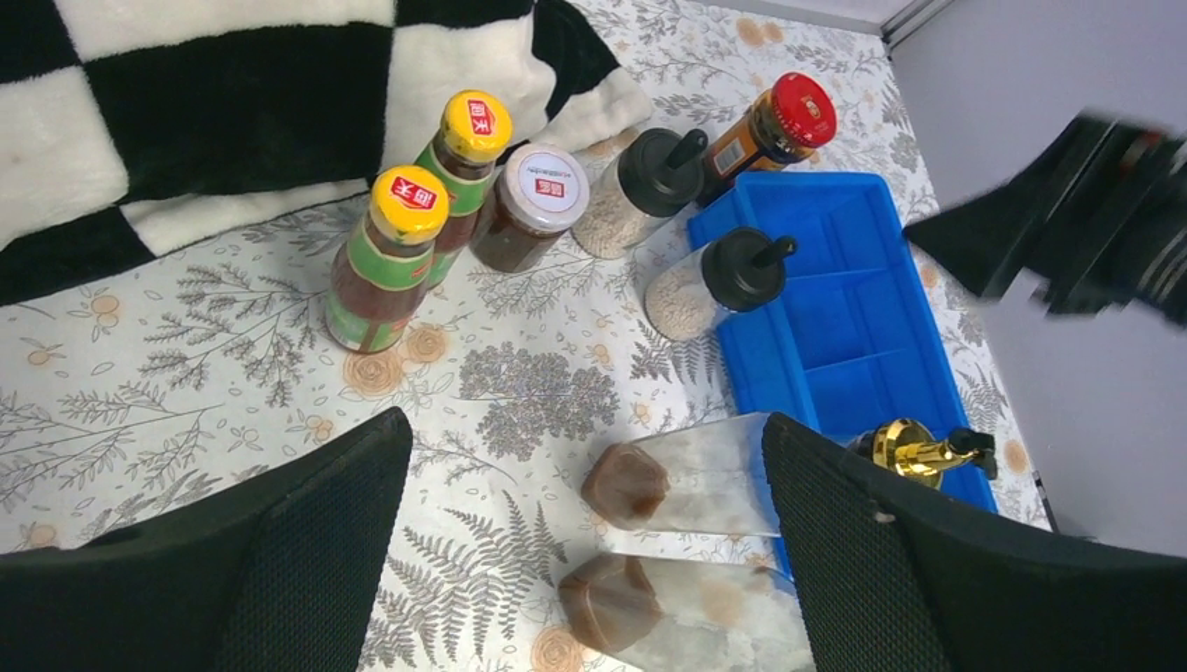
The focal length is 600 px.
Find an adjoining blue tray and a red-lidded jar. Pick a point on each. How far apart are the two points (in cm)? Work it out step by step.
Adjoining blue tray: pixel (858, 388), depth ≈ 61.7 cm
Red-lidded jar: pixel (784, 129), depth ≈ 47.9 cm
Difference in the image plane ≈ 24.8 cm
Depth difference = 61.7 − 47.9 = 13.8 cm
Straight-line distance = √(difference in the image plane² + depth difference²) = √(24.8² + 13.8²) = 28.4 cm
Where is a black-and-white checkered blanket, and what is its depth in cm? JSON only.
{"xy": [203, 115], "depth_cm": 31.0}
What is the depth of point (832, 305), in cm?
63.3
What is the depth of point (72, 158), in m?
0.277
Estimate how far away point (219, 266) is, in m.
0.387
